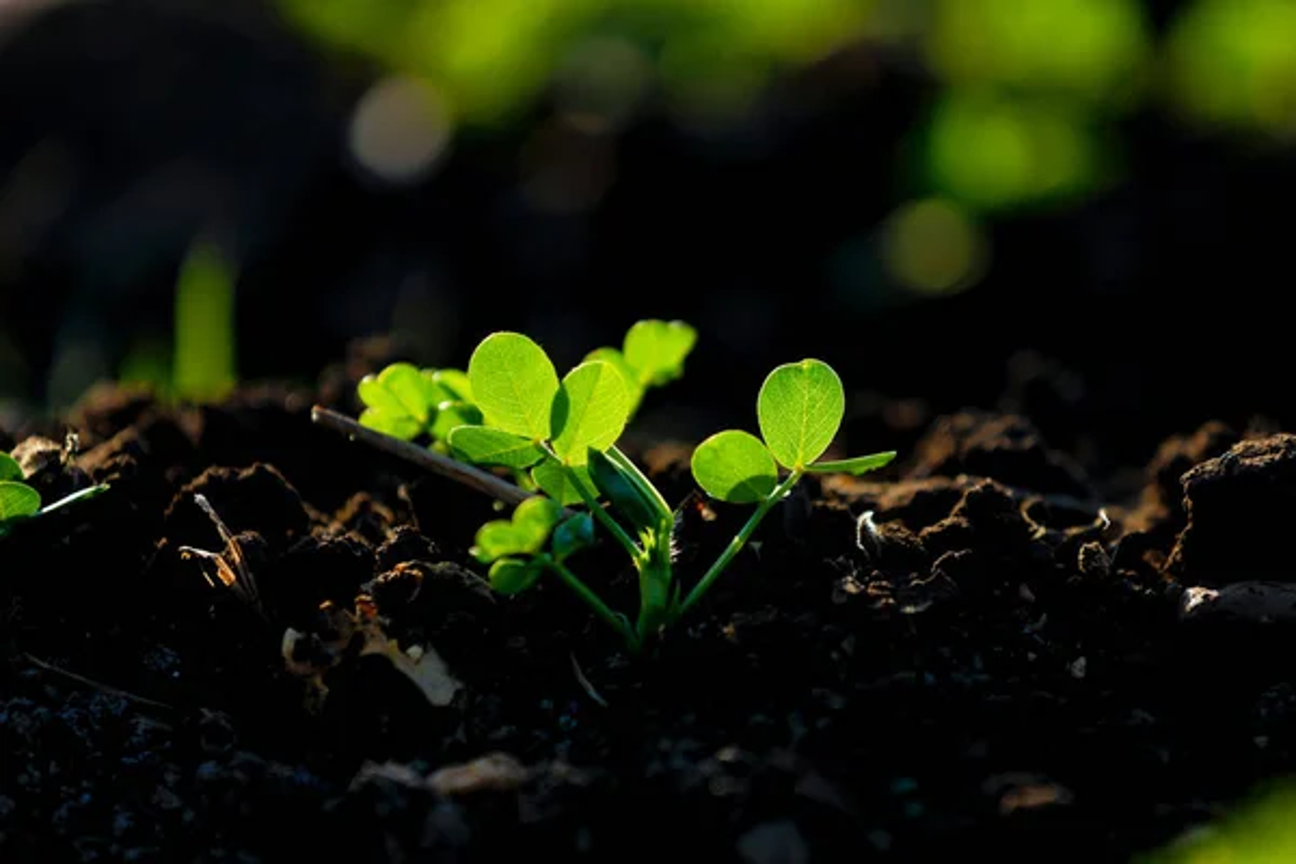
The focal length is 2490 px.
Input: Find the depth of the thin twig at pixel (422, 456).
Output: Seen from the camera, the thin twig at pixel (422, 456) lies at a depth of 29.1 centimeters.
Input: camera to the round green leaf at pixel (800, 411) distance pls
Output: In camera coordinates, the round green leaf at pixel (800, 411) has a depth of 26.5 centimeters.
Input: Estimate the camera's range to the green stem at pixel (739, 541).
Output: From the viewpoint of this photo, the green stem at pixel (739, 541) is 26.4 centimeters away.
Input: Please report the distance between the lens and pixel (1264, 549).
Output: Pixel (1264, 549) lies at roughly 27.6 centimeters from the camera.
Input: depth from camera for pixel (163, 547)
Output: From where the picture was taken, pixel (163, 547) is about 29.0 centimeters away.
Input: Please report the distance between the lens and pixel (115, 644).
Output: Pixel (115, 644) appears at a camera distance of 28.4 centimeters.
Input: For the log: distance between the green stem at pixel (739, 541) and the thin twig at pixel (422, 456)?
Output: The distance of the green stem at pixel (739, 541) from the thin twig at pixel (422, 456) is about 4.6 centimeters.
